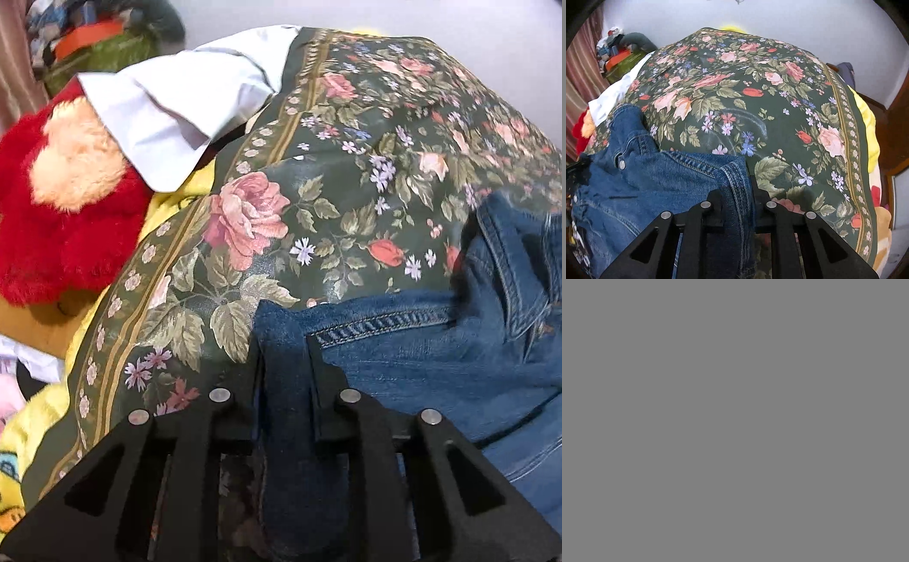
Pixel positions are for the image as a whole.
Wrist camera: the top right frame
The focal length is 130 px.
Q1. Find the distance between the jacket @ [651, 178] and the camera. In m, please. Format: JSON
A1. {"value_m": 0.113}

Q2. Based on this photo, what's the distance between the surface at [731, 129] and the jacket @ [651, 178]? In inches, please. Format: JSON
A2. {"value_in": 4.0}

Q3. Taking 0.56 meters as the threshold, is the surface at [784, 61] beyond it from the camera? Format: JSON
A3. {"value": false}

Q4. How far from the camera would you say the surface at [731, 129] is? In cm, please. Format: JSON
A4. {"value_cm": 14.1}

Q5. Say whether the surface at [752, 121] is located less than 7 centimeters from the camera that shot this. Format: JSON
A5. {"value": false}

